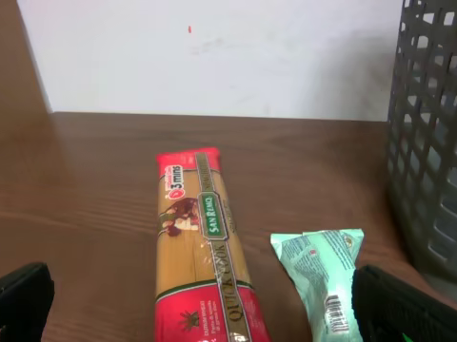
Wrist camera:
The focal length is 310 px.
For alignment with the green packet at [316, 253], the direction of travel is right.
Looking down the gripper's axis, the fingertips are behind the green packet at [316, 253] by 0.133 metres.
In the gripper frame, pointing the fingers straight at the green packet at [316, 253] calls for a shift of 0.098 metres right and 0.105 metres down.
